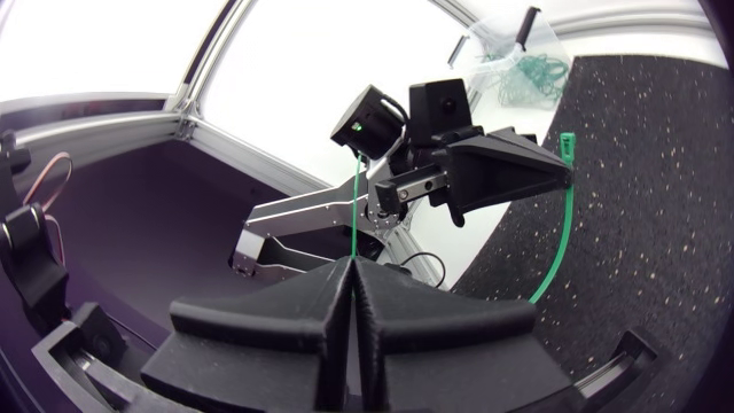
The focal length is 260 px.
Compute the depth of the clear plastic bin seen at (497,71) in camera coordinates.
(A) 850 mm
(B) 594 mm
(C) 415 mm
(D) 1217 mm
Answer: (C)
